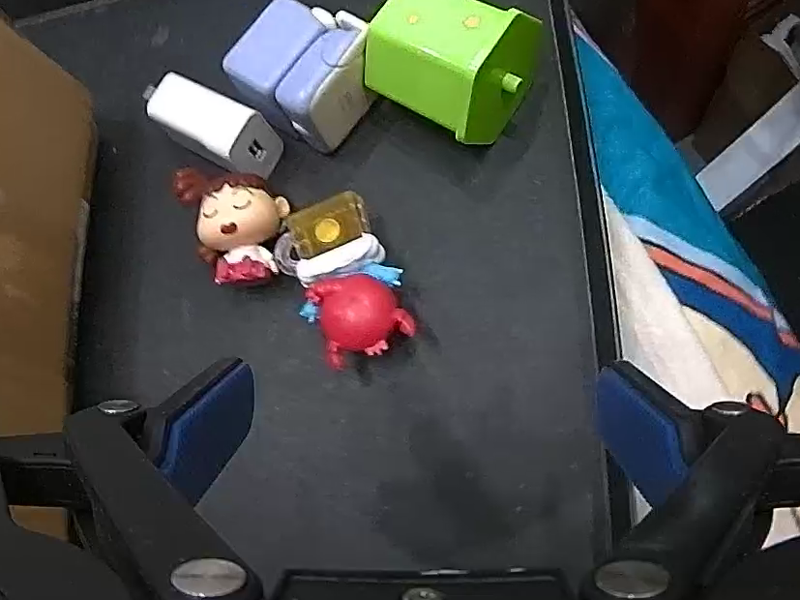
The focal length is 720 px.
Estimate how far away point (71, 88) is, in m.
0.273
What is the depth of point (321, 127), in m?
0.281
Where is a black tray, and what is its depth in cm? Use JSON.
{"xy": [448, 452], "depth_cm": 25.4}
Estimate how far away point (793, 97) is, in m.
0.555
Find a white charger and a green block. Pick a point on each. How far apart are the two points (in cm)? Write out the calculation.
White charger: pixel (211, 124), depth ≈ 27.4 cm
Green block: pixel (459, 58), depth ≈ 25.4 cm
Gap in the image plane ≈ 9.8 cm
Depth gap = 27.4 − 25.4 = 2.0 cm
Straight-line distance = √(gap in the image plane² + depth gap²) = √(9.8² + 2.0²) = 10.0 cm
